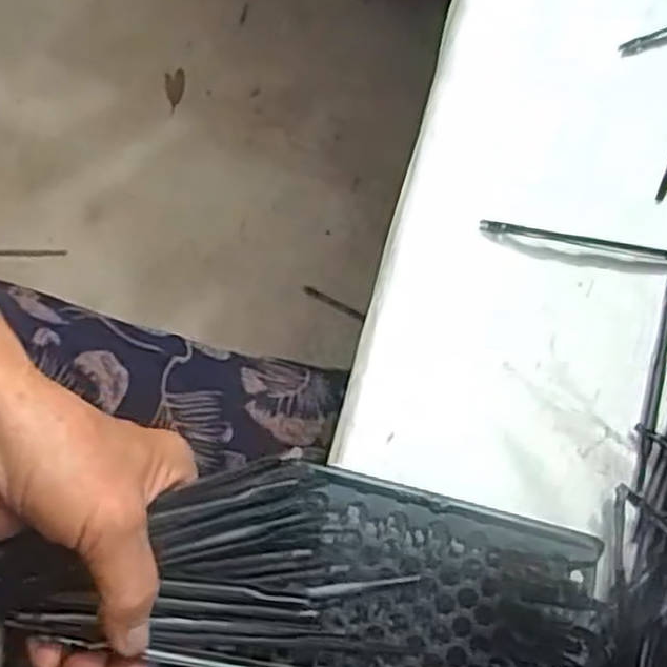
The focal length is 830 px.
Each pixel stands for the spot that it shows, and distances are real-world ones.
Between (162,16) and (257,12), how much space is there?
0.437 feet

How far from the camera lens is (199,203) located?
43.05 inches

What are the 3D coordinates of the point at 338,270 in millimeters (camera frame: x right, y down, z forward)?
(6, -80, 1048)

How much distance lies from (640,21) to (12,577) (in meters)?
0.48

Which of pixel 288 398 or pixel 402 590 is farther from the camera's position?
pixel 288 398

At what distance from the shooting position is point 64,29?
1.15m

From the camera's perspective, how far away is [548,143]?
50.6 centimetres

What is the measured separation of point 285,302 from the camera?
105.1cm

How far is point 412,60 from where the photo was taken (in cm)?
110.6

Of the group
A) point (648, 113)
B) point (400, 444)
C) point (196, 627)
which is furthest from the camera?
point (648, 113)

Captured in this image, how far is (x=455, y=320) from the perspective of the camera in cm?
47.0

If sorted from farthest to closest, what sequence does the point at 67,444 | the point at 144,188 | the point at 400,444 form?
the point at 144,188 > the point at 400,444 > the point at 67,444

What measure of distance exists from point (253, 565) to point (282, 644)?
3.4cm

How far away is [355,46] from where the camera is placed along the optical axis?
1134 millimetres

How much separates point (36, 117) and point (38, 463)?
0.93 m

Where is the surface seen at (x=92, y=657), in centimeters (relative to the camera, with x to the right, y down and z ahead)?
(-9.3, 12.5, 32.7)

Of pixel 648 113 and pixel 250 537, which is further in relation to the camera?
pixel 648 113

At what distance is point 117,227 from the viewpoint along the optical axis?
1.09 metres

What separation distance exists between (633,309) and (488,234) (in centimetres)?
9.5

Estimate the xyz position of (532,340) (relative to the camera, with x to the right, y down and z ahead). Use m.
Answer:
(0.113, 0.004, 0.471)

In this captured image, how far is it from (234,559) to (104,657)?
0.06m

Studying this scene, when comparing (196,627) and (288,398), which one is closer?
(196,627)

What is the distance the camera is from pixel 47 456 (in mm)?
300
